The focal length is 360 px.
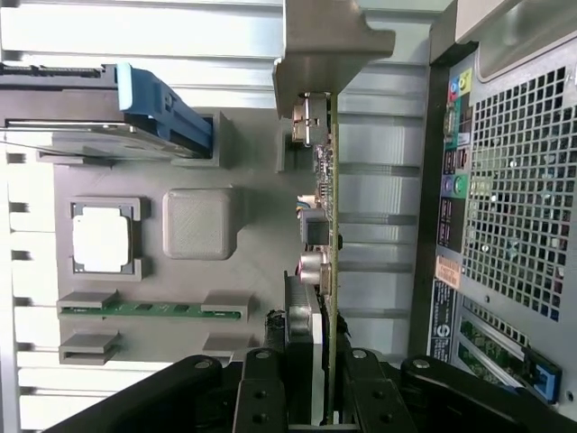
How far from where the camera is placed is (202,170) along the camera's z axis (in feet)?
0.912

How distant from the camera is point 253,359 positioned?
105 millimetres

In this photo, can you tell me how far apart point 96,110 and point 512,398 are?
156 millimetres

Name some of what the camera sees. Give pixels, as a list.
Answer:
- gpu (322, 208)

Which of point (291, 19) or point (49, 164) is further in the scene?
point (49, 164)

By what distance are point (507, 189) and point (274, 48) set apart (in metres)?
0.194

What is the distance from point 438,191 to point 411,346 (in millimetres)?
126

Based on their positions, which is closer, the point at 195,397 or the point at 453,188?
the point at 195,397

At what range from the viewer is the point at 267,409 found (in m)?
0.079

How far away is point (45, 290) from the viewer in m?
0.298

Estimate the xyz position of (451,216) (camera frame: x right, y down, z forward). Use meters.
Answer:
(0.116, -0.003, 0.251)

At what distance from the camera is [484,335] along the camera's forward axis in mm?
217

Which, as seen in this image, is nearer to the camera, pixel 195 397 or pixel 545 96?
pixel 195 397

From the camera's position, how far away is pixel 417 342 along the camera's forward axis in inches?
11.17

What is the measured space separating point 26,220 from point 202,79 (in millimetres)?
187

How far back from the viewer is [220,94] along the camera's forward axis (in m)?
0.280

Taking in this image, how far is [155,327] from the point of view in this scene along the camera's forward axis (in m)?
0.291

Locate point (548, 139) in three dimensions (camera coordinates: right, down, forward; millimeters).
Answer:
(118, -37, 159)
